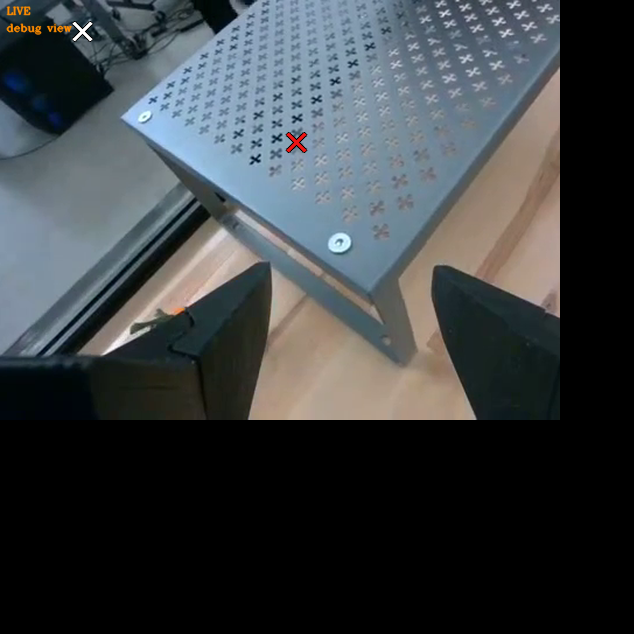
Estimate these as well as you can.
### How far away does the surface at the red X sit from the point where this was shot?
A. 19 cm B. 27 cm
A

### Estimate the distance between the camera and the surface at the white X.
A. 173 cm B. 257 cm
B

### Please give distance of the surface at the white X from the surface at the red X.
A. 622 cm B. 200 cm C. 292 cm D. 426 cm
C

